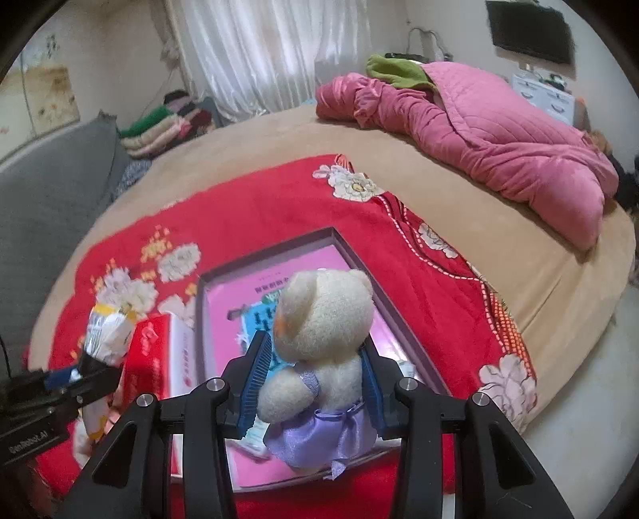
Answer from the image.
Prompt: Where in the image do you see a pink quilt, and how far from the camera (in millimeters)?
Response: (479, 132), 435 mm

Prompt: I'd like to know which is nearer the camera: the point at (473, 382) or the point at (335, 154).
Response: point at (473, 382)

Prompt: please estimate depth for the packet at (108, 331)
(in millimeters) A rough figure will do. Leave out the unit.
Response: 130

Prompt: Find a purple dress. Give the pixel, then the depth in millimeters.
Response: (318, 434), 87 mm

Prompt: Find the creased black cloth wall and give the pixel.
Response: not in this picture

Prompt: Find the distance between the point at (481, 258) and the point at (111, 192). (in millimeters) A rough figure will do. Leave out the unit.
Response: 1705

